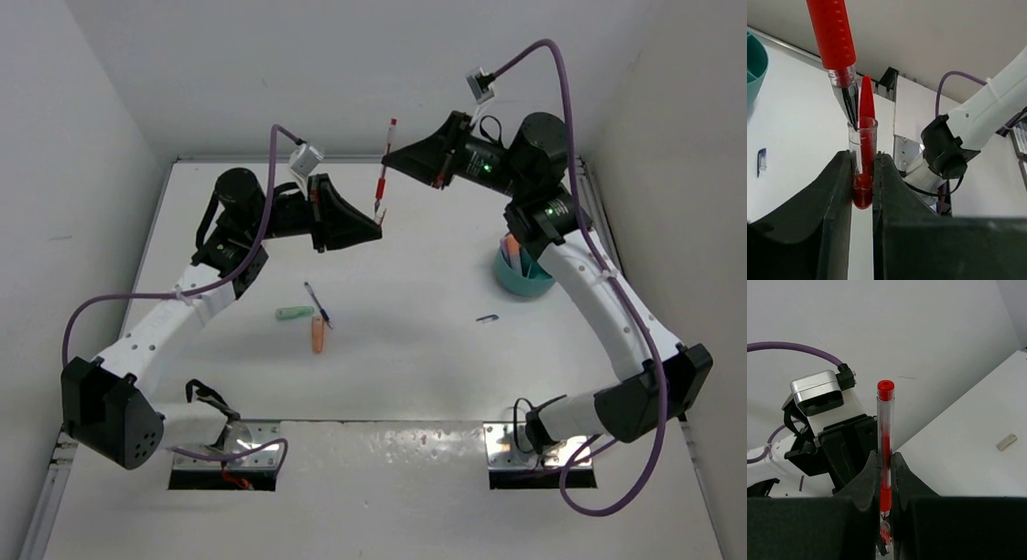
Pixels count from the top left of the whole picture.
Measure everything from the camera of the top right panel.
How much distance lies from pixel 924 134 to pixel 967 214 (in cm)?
20.9

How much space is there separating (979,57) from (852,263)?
2.618 feet

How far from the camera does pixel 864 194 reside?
0.14 metres

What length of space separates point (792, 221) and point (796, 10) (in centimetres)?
77.5

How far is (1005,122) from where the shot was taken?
1.696 feet

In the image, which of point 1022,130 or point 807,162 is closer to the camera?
point 807,162

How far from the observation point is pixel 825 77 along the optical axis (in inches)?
29.37

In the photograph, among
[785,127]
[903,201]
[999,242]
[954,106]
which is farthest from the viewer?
[954,106]

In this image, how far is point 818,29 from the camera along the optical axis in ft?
0.31

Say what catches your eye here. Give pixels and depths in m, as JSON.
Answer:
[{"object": "red cap", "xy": [866, 105], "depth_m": 0.123}]

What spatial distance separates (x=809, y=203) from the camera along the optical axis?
0.09 m

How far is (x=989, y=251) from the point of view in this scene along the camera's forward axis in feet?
0.11

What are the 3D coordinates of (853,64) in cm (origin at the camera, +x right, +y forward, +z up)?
(-1.0, 10.3, 2.2)

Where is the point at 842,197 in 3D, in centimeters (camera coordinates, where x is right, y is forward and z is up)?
(-1.2, 10.1, -1.6)

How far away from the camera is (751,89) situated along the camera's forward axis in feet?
1.74

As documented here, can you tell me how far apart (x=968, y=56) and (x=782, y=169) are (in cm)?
51.5

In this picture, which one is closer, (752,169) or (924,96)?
(752,169)

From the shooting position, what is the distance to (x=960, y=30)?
0.79m
